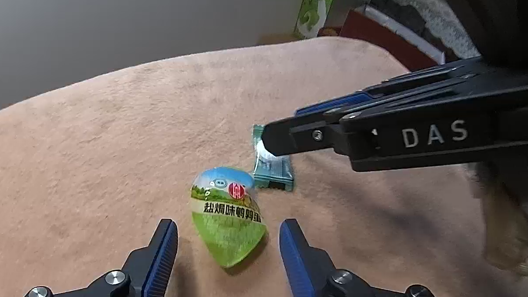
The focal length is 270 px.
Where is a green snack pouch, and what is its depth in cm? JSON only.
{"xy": [230, 221], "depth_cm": 12.2}
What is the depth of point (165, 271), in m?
0.095
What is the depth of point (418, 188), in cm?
17.5
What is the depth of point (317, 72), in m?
0.248
